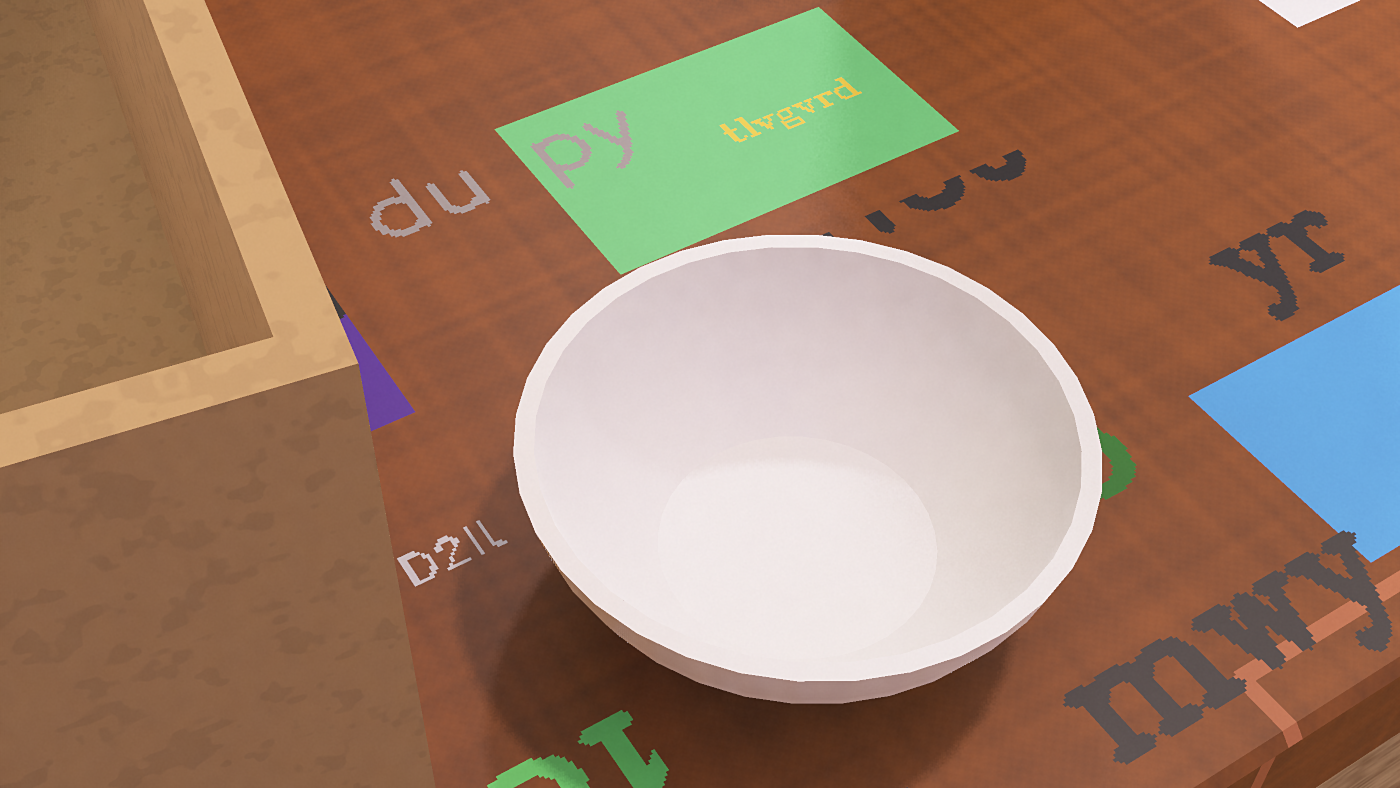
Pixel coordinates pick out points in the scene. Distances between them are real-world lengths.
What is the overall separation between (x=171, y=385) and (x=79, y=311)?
182 millimetres

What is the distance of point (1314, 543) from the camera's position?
29.2cm

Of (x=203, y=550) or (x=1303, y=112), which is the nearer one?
(x=203, y=550)

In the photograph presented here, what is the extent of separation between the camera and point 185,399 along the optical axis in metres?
0.15

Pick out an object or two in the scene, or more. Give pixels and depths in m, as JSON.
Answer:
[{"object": "bowl", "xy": [807, 466], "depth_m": 0.296}]

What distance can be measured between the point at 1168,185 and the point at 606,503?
0.14 m

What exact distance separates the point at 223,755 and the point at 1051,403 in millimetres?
143

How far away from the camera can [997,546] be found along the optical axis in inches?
10.89

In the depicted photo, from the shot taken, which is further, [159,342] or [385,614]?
[159,342]

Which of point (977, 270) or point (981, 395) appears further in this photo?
point (977, 270)

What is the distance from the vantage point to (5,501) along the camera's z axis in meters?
0.15

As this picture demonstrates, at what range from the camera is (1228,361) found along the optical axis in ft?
1.05

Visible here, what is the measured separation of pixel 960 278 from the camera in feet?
0.95

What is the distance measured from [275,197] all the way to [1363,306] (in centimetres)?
23.0

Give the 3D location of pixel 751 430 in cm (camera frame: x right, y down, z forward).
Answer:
(0.9, 0.6, 30.0)

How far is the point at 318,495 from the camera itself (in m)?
0.16

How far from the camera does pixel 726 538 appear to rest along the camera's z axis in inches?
11.24

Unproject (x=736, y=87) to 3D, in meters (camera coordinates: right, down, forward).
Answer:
(0.008, -0.063, 0.369)
